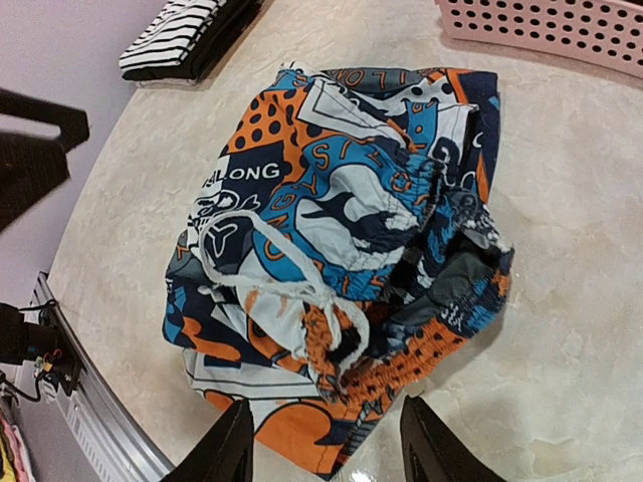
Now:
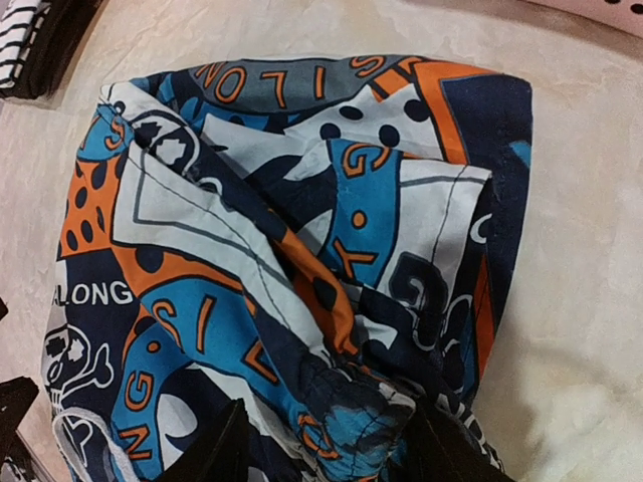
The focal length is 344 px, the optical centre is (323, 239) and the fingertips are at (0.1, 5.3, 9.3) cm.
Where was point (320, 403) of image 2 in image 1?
[404, 157]
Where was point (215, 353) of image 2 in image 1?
[351, 155]
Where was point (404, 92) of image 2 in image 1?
[441, 80]
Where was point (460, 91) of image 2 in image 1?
[466, 78]
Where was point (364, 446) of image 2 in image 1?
[422, 169]
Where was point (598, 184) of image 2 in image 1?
[543, 126]
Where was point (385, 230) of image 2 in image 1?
[431, 131]
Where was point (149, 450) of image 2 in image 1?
[286, 224]
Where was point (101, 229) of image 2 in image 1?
[271, 132]
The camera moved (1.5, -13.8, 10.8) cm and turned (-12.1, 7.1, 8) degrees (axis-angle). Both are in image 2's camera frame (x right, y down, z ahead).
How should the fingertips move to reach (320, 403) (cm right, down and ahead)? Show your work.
Match in image 1: (404, 157)
Lens distortion: large, but it mostly cancels out here
With the camera's turn undone = (404, 157) rotated by (12.1, -7.1, -8) degrees = (347, 69)
Shift in y = 69 − 403 = -334 px
Pixels from centre = 69 − 239 = -170 px
Depth = (focal length × move down − pixels from centre × move ahead) ÷ shift = (344 × (-13.8) − (-170) × 10.8) ÷ (-334) = (-4747.2 − (-1836)) ÷ (-334) = -2911.2 ÷ (-334) = 8.7 cm
Right of the camera ≈ -0.1 cm
Down from the camera ≈ 4.5 cm
Offset = (right, down, depth) − fingertips = (-0.1, 4.5, 8.7) − (0.1, 5.3, 9.3) = (-0.2, -0.8, -0.6) cm
Would the fingertips close on that exact spot? yes
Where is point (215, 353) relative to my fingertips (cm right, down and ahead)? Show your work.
Match in image 1: (351, 155)
Lens distortion: small
With the camera's turn undone = (351, 155) rotated by (12.1, -7.1, -8) degrees = (291, 72)
Shift in y = 72 − 353 = -281 px
Pixels from centre = 72 − 239 = -167 px
Depth = (focal length × move down − pixels from centre × move ahead) ÷ shift = (344 × (-13.8) − (-167) × 10.8) ÷ (-281) = (-4747.2 − (-1803.6)) ÷ (-281) = -2943.6 ÷ (-281) = 10.5 cm
Right of the camera ≈ -3.5 cm
Down from the camera ≈ 3.8 cm
Offset = (right, down, depth) − fingertips = (-3.5, 3.8, 10.5) − (0.1, 5.3, 9.3) = (-3.6, -1.5, 1.2) cm
Would the fingertips close on that exact spot? no
